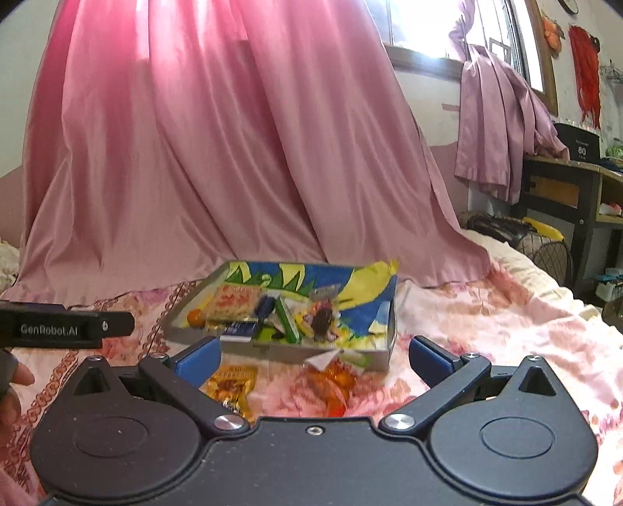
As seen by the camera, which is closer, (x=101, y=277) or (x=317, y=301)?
(x=317, y=301)

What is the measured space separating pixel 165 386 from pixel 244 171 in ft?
2.13

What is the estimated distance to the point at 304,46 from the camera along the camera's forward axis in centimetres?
52.3

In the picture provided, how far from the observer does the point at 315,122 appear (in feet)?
1.92

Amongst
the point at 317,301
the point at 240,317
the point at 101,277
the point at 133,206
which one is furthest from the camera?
the point at 133,206

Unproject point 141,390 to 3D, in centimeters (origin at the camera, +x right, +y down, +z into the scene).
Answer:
(-5.4, 3.8, 7.4)

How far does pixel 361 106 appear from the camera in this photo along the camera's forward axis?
0.61 m

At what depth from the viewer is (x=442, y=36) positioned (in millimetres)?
678

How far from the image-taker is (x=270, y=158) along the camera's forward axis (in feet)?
2.15

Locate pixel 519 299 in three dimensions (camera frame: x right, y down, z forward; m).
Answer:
(0.364, 0.054, 0.424)

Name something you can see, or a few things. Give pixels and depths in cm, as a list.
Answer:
- orange cellophane-wrapped sweet (331,385): 30.1 cm

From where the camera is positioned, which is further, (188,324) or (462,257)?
(462,257)

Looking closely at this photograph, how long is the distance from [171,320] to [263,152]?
1.422 ft

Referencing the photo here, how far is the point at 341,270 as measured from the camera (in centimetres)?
57.2

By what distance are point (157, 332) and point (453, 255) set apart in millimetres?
594

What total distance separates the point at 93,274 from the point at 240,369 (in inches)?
20.09

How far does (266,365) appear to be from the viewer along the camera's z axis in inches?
14.70

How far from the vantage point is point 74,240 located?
1.685ft
